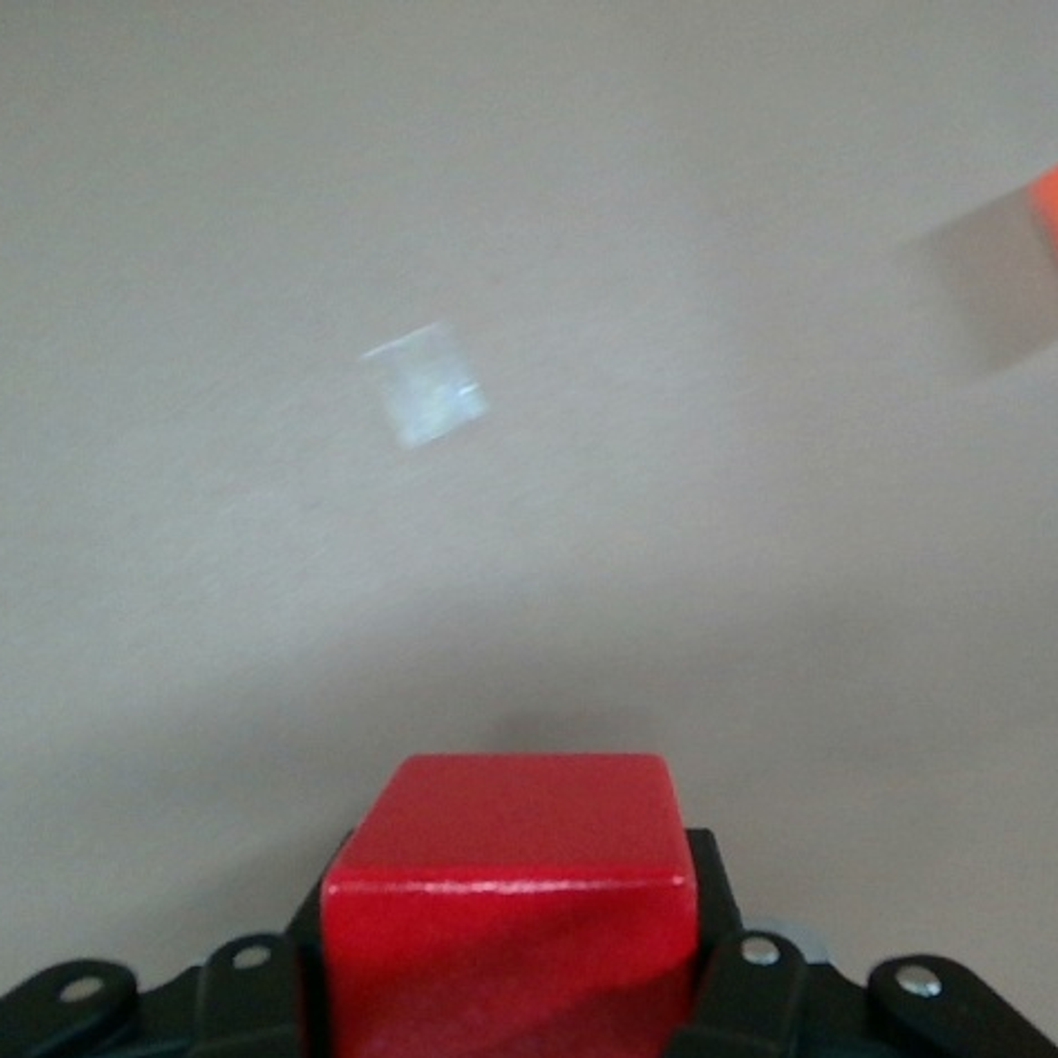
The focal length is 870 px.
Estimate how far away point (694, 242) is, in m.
0.256
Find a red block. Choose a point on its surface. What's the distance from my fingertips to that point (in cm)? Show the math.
Where the fingertips would meet: pixel (527, 874), depth ≈ 16.4 cm
Red block: pixel (513, 918), depth ≈ 11.0 cm
Forward = object depth - fingertip depth = 11.0 - 16.4 = -5.4 cm
Right of the fingertips ≈ 0.2 cm
Down from the fingertips ≈ -1.5 cm
Total distance = √(forward² + right² + down²) = √((-5.4)² + 0.2² + (-1.5)²) = 5.6 cm
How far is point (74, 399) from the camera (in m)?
0.223
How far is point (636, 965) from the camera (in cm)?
11.1
